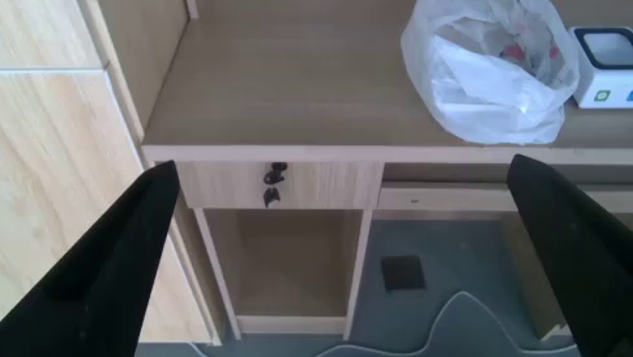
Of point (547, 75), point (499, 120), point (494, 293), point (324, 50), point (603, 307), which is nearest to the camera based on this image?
point (603, 307)

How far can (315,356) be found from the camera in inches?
39.79

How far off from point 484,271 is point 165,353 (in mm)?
848

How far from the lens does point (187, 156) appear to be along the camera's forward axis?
53.6 centimetres

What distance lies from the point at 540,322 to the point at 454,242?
0.932ft

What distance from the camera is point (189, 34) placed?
692 mm

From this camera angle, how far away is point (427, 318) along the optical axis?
1.08m

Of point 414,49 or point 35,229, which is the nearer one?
point 414,49

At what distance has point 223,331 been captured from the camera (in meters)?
0.98

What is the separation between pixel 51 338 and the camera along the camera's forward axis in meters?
0.07

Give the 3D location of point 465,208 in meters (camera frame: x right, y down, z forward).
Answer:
(0.224, 0.046, 0.650)

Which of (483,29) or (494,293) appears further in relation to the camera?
(494,293)

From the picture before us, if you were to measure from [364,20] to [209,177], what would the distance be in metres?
0.38

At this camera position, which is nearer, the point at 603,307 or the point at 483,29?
the point at 603,307

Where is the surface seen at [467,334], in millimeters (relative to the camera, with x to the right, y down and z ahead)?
(375, 386, 1060)

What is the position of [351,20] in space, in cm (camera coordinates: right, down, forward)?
(5.9, -26.7, 73.5)

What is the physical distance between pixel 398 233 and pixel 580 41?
718 mm

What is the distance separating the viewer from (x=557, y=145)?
55.4cm

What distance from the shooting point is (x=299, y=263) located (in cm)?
103.2

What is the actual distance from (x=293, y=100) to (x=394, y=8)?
30.8cm

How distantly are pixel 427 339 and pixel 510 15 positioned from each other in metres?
0.75

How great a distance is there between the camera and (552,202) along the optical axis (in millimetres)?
107

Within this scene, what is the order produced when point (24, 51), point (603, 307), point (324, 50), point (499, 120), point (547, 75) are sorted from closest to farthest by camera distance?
1. point (603, 307)
2. point (24, 51)
3. point (499, 120)
4. point (547, 75)
5. point (324, 50)
